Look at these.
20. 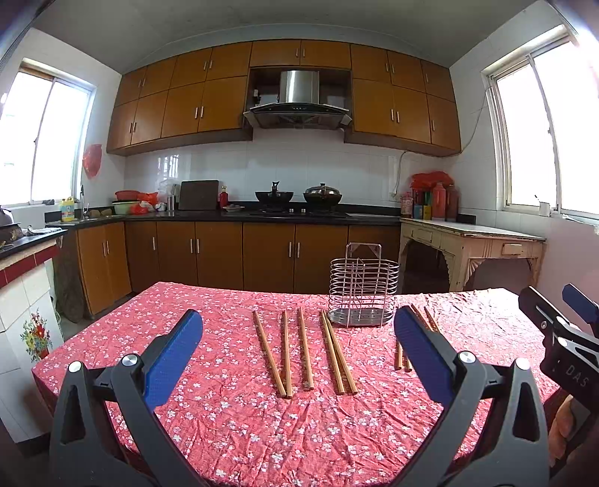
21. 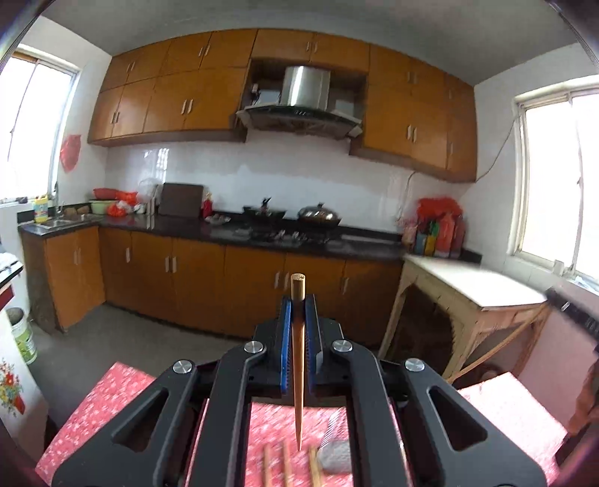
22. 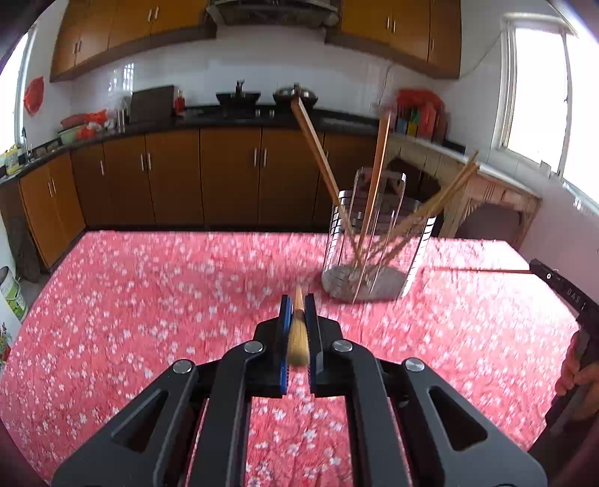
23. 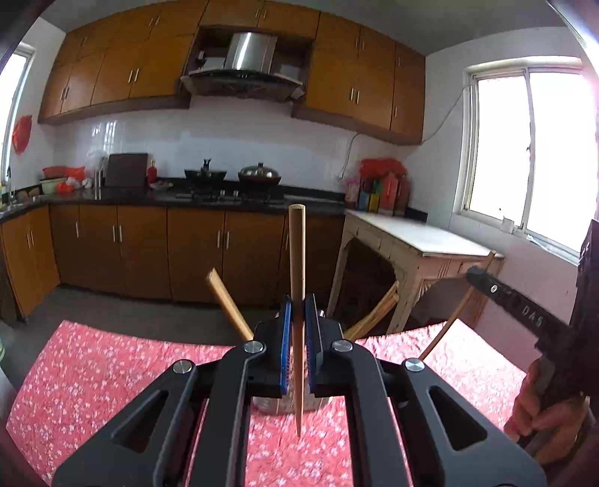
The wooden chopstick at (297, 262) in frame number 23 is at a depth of 0.10 metres.
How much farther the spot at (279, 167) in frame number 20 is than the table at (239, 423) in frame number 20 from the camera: 1.86 metres.
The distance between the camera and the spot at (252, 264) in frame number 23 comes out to 1.46 metres.
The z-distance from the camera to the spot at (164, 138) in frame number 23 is 1.53 metres.
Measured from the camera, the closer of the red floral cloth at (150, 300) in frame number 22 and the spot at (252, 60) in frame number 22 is the red floral cloth at (150, 300) in frame number 22.
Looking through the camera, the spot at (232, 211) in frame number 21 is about 1.86 metres away.
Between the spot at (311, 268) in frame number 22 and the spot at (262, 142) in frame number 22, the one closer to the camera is the spot at (311, 268) in frame number 22.
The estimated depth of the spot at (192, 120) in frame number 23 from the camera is 1.55 metres.
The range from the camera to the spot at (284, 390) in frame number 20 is 0.26 metres.
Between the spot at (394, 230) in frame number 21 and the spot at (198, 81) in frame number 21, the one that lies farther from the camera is the spot at (394, 230) in frame number 21.
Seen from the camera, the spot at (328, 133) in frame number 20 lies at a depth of 2.00 metres.
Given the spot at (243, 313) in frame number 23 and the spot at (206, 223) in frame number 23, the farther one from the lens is the spot at (243, 313) in frame number 23.
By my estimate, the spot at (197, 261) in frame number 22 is 0.34 metres from the camera.
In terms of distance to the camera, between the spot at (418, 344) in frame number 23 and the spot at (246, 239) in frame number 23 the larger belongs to the spot at (246, 239) in frame number 23.
